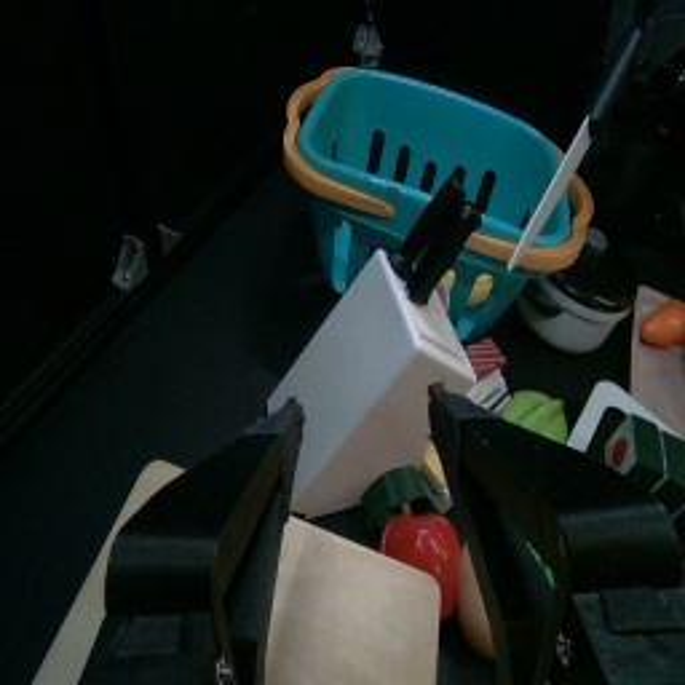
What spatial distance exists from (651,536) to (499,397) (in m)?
0.329

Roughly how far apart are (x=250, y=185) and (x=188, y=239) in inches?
4.52

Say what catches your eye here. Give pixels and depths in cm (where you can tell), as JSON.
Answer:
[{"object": "white knife block", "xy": [373, 381], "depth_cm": 25.7}, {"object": "teal basket", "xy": [442, 175]}]

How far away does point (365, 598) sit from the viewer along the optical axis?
18.8cm

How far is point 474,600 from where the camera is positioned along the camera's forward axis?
0.875 feet

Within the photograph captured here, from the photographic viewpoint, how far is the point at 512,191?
459 mm

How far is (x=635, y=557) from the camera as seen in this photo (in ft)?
0.228

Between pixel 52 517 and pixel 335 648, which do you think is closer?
pixel 335 648

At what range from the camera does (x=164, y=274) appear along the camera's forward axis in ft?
1.419

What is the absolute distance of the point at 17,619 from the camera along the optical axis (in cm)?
26.1

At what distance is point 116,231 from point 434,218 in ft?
0.988

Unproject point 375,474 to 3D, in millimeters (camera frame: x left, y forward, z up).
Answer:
(-23, 303, -70)

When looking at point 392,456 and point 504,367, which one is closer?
point 392,456

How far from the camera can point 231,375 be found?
1.248 feet

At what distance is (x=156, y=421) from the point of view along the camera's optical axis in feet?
1.133

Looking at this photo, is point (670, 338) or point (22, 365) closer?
point (22, 365)

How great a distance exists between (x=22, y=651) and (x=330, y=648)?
0.209 m

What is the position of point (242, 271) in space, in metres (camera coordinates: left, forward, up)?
(0.110, 0.453, 0.060)
